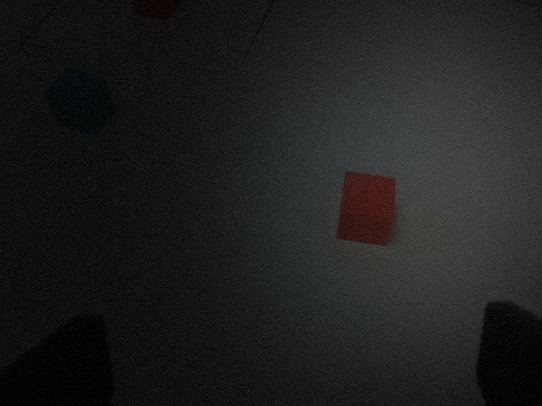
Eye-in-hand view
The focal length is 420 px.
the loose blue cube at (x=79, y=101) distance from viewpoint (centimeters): 43
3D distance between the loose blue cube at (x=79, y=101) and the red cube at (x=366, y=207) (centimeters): 30
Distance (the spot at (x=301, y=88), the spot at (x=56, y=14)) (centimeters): 37
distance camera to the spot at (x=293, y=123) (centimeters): 46
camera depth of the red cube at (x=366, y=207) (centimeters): 35
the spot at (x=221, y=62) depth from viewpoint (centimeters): 53
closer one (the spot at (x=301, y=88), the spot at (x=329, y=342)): spot at (x=329, y=342)
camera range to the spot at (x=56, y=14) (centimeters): 59
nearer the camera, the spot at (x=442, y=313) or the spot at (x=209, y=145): spot at (x=442, y=313)
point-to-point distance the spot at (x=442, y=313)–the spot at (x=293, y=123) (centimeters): 24
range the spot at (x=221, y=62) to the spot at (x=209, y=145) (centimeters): 14
